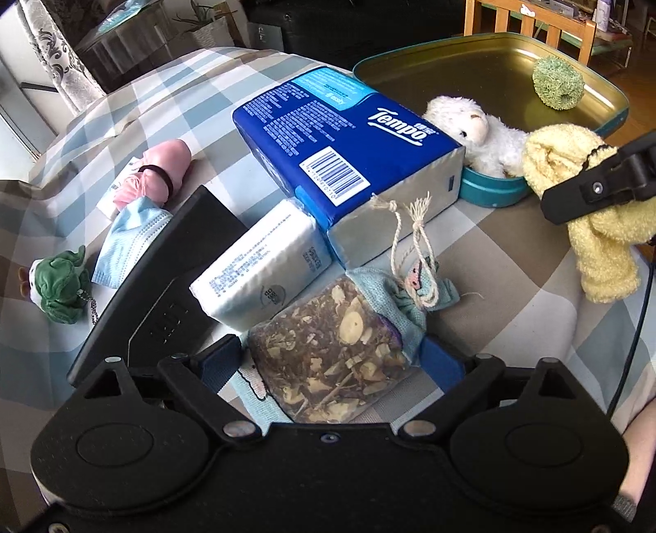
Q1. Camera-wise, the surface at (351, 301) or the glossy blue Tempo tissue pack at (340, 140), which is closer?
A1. the surface at (351, 301)

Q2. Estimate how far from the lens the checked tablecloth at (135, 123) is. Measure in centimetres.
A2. about 34.7cm

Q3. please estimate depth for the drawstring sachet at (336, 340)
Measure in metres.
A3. about 0.125m

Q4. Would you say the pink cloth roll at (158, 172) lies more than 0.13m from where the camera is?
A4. yes

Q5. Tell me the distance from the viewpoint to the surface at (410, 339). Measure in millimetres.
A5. about 122mm

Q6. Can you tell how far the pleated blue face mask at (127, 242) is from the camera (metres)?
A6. about 0.187m

